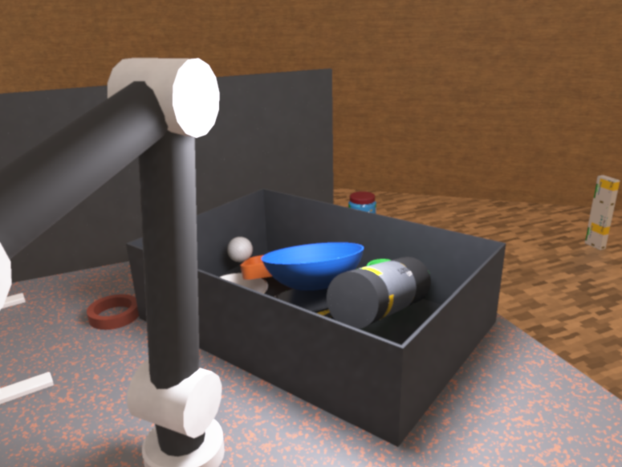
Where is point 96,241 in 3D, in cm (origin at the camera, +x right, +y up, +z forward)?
(-61.8, -2.4, 153.0)

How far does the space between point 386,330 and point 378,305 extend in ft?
0.85

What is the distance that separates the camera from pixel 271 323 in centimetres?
84.0

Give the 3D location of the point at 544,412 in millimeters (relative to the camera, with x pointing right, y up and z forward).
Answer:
(359, -274, 818)

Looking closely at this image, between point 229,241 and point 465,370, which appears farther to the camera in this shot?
point 229,241

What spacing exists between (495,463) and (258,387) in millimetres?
381

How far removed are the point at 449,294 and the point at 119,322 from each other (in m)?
0.67

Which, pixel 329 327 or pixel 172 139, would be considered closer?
pixel 172 139

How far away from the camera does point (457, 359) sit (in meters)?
0.90

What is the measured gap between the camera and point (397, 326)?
103.7cm

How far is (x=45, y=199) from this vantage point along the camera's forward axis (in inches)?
18.07

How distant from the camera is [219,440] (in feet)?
2.41

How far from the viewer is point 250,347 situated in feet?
2.93

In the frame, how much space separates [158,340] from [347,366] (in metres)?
0.27

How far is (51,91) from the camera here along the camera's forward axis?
1.35m

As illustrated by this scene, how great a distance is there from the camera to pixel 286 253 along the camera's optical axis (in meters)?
1.03

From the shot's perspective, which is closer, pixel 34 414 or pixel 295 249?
pixel 34 414
